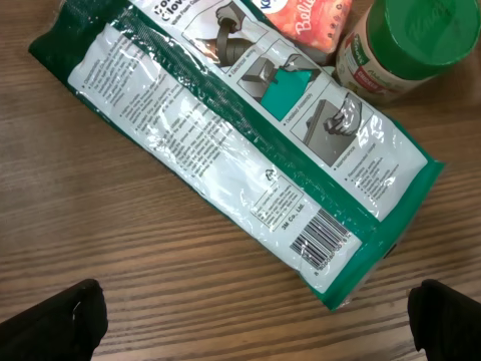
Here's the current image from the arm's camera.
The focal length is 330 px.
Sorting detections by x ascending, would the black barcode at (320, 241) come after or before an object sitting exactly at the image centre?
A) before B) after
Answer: B
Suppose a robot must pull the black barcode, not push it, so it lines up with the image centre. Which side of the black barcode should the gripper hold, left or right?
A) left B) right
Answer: A
